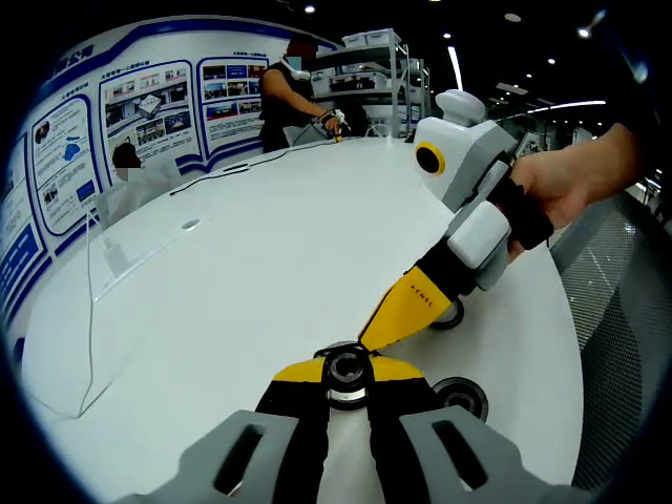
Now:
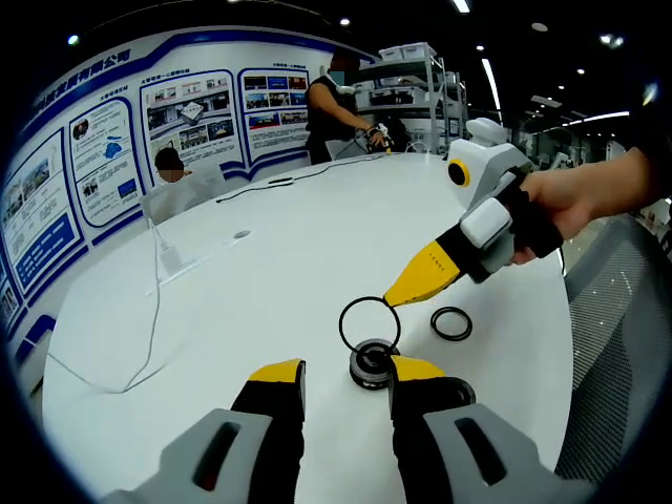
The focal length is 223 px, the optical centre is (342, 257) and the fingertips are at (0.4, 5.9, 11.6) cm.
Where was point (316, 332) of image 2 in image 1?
[277, 329]
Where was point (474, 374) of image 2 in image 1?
[467, 363]
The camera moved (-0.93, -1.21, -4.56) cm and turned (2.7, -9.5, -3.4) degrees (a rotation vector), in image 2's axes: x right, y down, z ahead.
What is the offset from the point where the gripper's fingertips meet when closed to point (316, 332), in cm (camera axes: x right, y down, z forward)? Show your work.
Same point in image 1: (277, 329)
Lens distortion: too large to triangulate
Estimated depth ≈ 22.1 cm
Right of the camera ≈ -2.7 cm
Down from the camera ≈ 7.8 cm
Offset = (right, down, depth) - fingertips = (-2.7, 7.8, 22.1) - (0.4, 5.9, 11.6) = (-3.1, 1.9, 10.5) cm
Is that point where the fingertips would close? no
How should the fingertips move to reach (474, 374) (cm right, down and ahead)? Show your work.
Same point in image 1: (467, 363)
Lens distortion: too large to triangulate
Estimated depth ≈ 15.2 cm
Right of the camera ≈ 11.6 cm
Down from the camera ≈ 10.4 cm
Offset = (right, down, depth) - fingertips = (11.6, 10.4, 15.2) - (0.4, 5.9, 11.6) = (11.2, 4.5, 3.6) cm
Is that point where the fingertips would close? no
